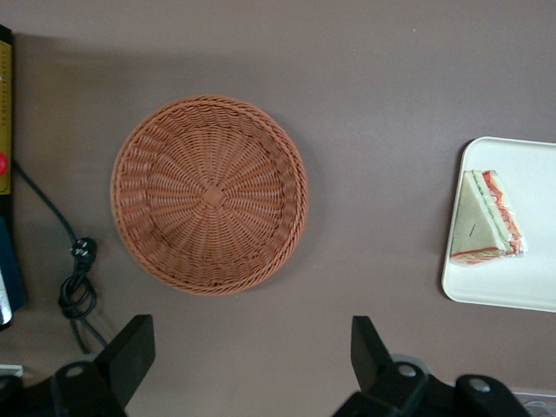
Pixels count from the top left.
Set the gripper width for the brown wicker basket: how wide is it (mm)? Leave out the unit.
290
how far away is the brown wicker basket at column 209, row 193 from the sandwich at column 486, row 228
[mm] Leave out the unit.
407
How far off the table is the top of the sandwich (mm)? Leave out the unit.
106
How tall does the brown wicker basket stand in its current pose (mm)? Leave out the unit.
59
